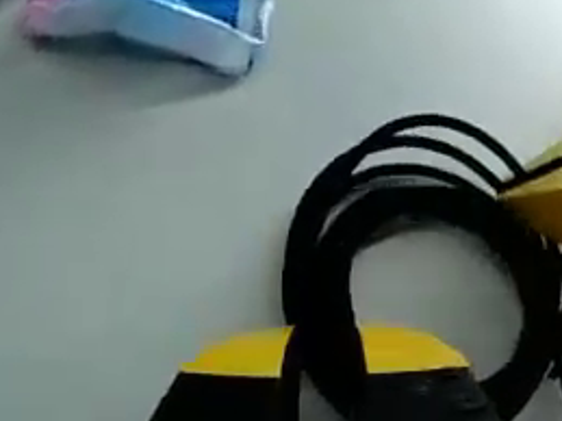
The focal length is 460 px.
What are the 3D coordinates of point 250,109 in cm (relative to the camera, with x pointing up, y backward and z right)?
(3.9, -17.5, -1.2)

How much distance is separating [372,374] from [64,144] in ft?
0.416

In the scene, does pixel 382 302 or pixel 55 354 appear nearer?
pixel 55 354

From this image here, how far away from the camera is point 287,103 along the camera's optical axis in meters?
0.181

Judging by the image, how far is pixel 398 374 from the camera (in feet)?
0.304

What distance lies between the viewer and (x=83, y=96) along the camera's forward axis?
0.162 m

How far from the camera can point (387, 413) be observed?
0.262ft

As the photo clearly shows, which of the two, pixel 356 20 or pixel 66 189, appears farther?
pixel 356 20

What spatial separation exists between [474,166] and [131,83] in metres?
0.142

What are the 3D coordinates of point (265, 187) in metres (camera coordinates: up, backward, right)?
(0.008, -0.162, -0.005)

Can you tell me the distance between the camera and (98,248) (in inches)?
5.47

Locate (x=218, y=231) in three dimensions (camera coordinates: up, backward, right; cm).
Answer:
(-0.7, -15.1, -2.1)

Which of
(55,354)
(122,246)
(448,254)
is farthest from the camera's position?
(448,254)

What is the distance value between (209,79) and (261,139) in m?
0.035

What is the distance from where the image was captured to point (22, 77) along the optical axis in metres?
0.159

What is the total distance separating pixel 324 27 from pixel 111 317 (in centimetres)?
16.1

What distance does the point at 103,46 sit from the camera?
0.174m

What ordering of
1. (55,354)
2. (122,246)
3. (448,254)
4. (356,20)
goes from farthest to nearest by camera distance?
(356,20) → (448,254) → (122,246) → (55,354)

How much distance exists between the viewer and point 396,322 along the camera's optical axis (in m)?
0.149

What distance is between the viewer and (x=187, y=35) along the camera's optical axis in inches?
6.30

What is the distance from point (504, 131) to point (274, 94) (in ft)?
0.372

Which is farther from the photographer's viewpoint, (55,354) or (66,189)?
(66,189)

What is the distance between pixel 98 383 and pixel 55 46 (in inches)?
5.29
